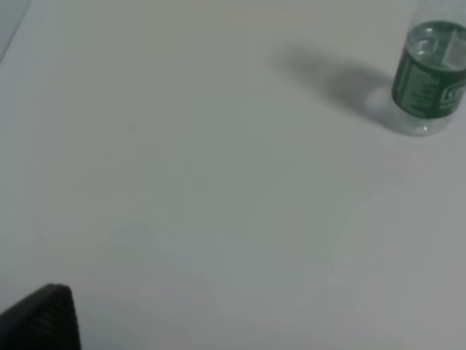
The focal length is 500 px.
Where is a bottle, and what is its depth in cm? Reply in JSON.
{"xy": [449, 31], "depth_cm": 37.5}
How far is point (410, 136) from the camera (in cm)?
45.1
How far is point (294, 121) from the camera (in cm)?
46.5
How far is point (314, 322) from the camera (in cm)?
34.6
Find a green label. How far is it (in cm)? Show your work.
Position in the image: (431, 80)
Endpoints: (420, 117), (451, 23)
Apparent size = √((451 - 420)² + (117 - 23)²) = 99 px
Real size ≈ 8.0 cm
Depth = focal length · real size / apparent size = 500 · 8.0 / 99 = 40.4 cm
